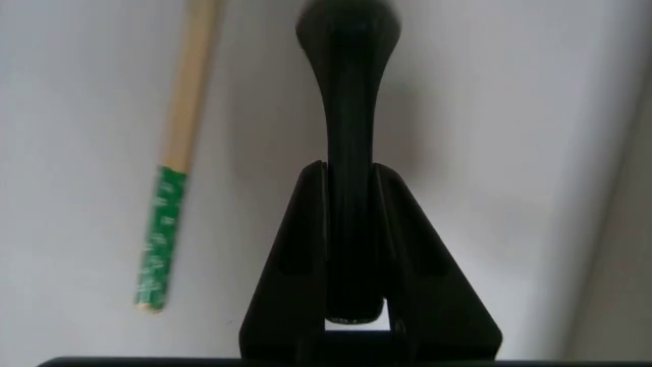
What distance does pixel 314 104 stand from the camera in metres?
0.16
